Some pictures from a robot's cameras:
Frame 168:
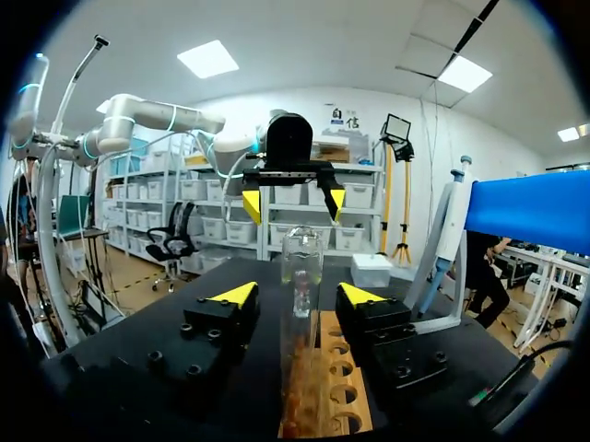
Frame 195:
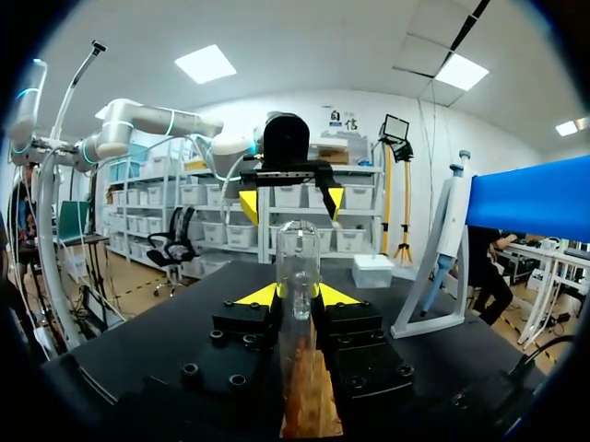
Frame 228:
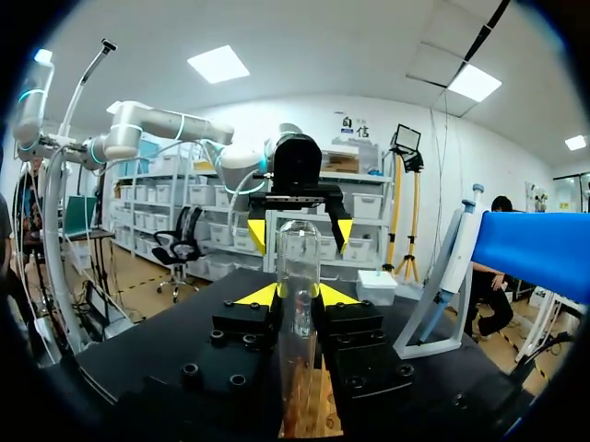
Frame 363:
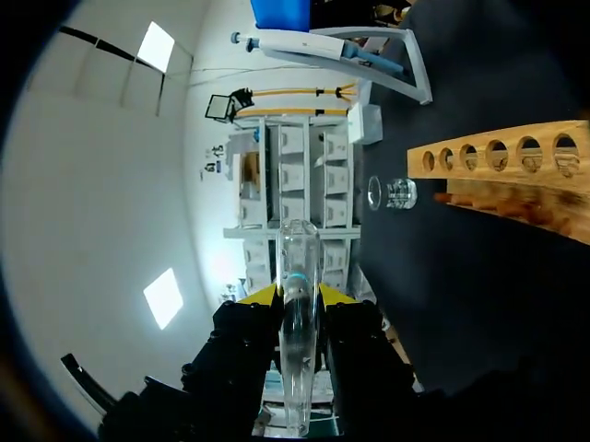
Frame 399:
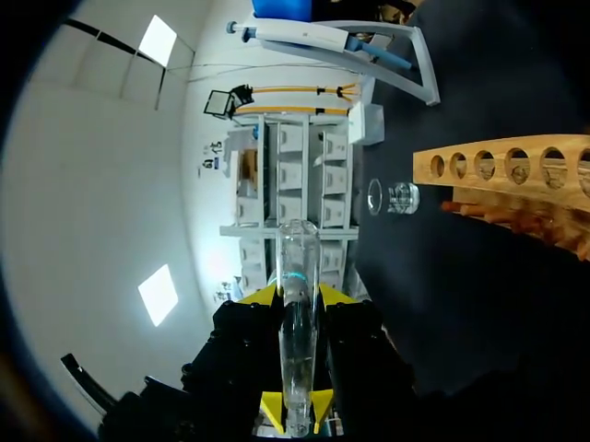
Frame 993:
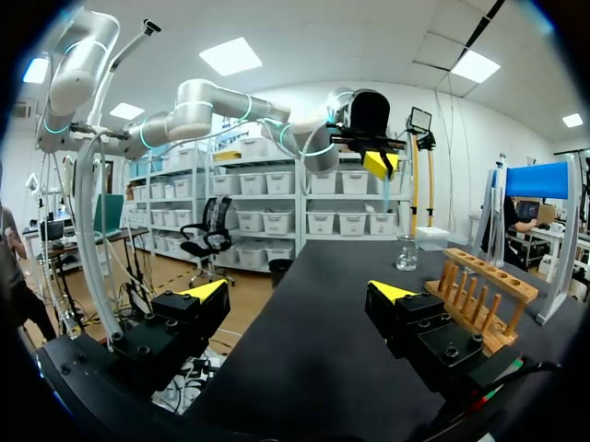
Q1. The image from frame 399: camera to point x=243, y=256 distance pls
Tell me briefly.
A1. Approximately 6.6 feet.

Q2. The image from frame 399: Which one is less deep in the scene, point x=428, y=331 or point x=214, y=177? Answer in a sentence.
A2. The closer one is point x=428, y=331.

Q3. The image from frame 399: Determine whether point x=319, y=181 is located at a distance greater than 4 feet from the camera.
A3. yes

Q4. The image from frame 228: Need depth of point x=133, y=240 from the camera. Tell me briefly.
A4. Around 7.8 feet.

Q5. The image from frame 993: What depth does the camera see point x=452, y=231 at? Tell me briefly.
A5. Maybe 6.8 feet.

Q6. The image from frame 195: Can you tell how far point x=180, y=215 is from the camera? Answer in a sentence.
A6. I'd estimate 6.0 feet.

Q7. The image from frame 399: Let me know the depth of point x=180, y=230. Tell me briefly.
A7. Estimated at 7.7 feet.

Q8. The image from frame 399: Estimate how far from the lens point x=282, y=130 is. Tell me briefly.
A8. Somewhere near 5.4 feet.

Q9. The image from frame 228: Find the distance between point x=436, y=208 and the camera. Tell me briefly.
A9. About 6.7 feet from the camera.

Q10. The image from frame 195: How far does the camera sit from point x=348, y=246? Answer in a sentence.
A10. Point x=348, y=246 sits about 5.9 feet away.

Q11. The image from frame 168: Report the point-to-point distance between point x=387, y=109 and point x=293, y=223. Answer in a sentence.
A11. The distance is about 6.5 feet.

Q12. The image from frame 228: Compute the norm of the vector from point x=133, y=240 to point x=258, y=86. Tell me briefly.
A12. Looks like 10.3 feet.

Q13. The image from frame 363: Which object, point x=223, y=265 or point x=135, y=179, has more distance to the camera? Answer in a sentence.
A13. Point x=223, y=265 lies farther out.

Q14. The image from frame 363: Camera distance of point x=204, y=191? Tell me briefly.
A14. Depth: 7.8 feet.

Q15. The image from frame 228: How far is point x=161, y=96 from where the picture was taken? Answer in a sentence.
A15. Its depth is about 6.9 feet.

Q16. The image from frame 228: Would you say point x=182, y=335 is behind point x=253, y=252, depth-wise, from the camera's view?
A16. no

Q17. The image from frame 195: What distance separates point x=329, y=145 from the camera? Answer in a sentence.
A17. I'd say 6.2 feet.

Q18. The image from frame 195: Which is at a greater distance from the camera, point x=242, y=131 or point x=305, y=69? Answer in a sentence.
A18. It's point x=305, y=69.

